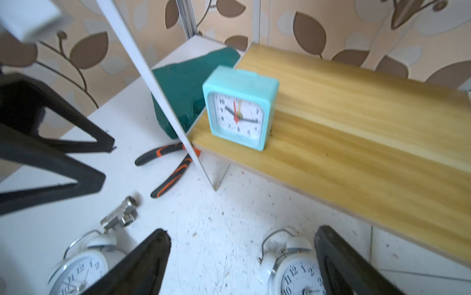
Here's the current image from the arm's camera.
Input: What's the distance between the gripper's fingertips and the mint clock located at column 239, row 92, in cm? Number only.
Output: 9.5
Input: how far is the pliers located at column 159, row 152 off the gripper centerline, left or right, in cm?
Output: left: 17.0
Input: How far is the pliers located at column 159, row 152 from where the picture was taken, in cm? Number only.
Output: 34.4
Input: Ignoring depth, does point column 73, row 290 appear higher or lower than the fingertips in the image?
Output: lower
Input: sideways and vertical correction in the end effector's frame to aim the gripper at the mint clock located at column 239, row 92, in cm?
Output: left: 0.1 and up: 6.4
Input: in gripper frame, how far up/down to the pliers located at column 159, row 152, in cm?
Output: down: 7.9
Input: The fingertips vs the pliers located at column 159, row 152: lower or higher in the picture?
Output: lower
